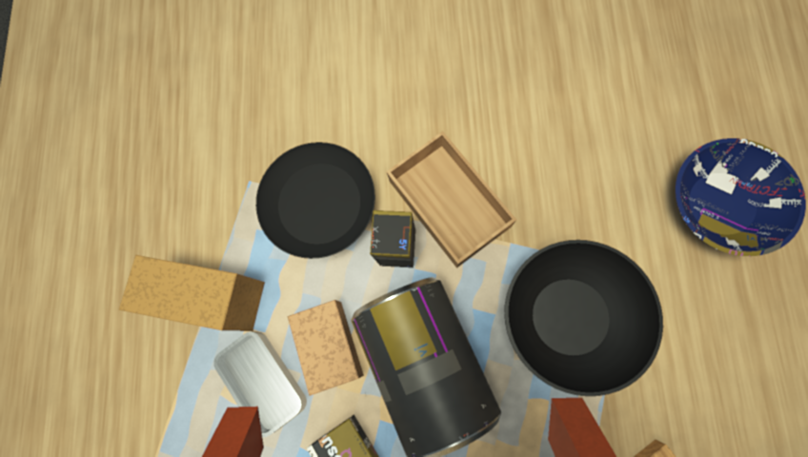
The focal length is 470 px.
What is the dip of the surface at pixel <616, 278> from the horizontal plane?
46°
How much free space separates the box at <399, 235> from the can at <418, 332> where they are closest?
0.019 m
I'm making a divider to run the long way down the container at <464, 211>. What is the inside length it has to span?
0.092 m
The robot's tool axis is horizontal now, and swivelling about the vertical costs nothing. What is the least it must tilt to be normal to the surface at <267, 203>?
46°
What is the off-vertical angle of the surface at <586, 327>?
90°
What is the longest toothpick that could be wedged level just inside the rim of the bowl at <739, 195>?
0.089 m
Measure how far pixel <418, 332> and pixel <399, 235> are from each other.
0.071 m
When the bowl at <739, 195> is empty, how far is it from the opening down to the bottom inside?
0.023 m
